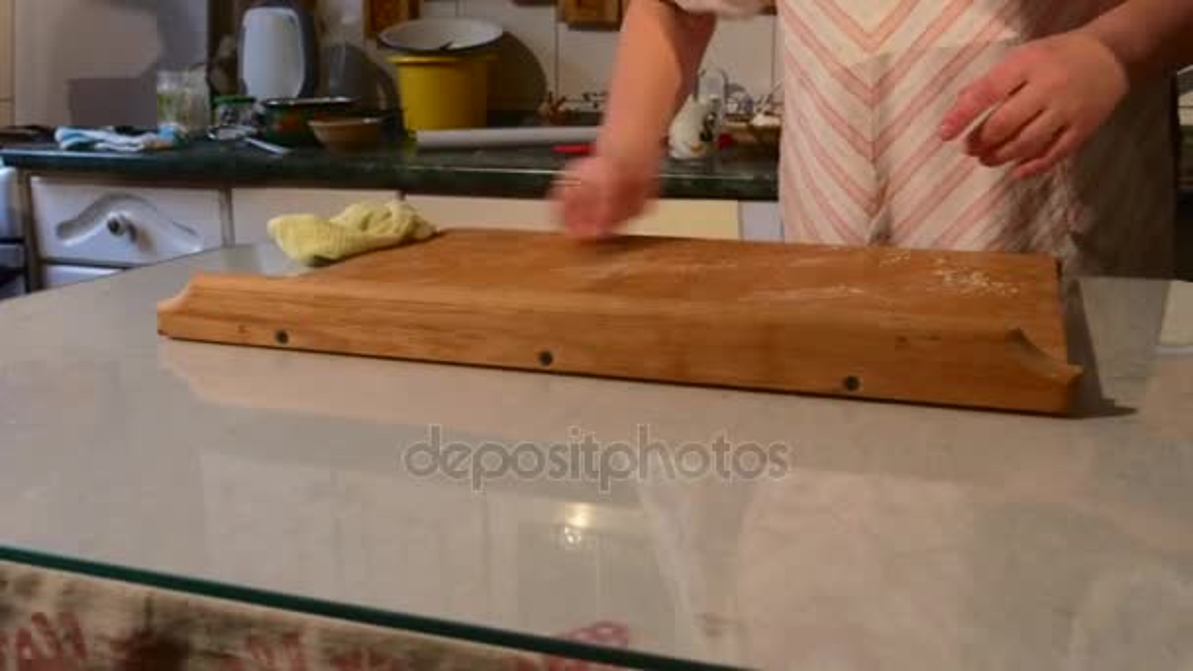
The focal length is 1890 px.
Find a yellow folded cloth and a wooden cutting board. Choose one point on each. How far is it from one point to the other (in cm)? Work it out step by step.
Yellow folded cloth: at (348, 232), depth ≈ 160.6 cm
Wooden cutting board: at (670, 316), depth ≈ 132.5 cm
Offset across the image ≈ 27.4 cm
Depth offset = 160.6 - 132.5 = 28.1 cm
Distance = sqrt(offset across the image^2 + depth offset^2) = sqrt(27.4^2 + 28.1^2) = 39.2 cm
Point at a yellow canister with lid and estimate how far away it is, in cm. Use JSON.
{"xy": [444, 89], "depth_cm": 293.6}
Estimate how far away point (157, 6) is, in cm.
320.1
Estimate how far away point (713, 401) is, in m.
1.305
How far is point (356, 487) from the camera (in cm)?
114.8
